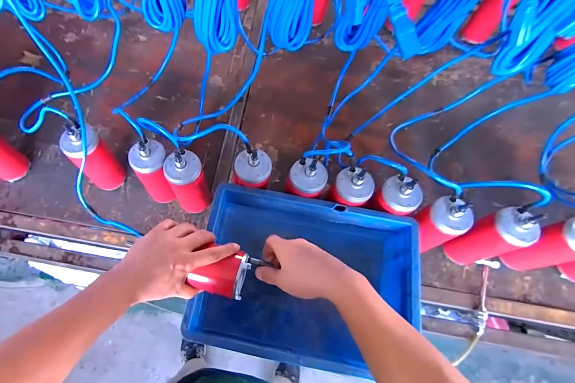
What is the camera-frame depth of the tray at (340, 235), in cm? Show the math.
Edge pixels: (207, 229), (420, 271)
Physical size parallel to the image plane: about 43.7 cm
Apparent size = sqrt((420 - 207)^2 + (271 - 229)^2) = 217 px
Focal length: about 290 px
Distance = focal length * physical size / apparent size = 290 * 43.7 / 217 = 58.4 cm
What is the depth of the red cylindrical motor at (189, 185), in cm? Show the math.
Edge pixels: (174, 151), (204, 211)
Physical size parallel to the image plane: about 14.9 cm
Apparent size = sqrt((204 - 174)^2 + (211 - 151)^2) = 67 px
Distance = focal length * physical size / apparent size = 290 * 14.9 / 67 = 64.5 cm
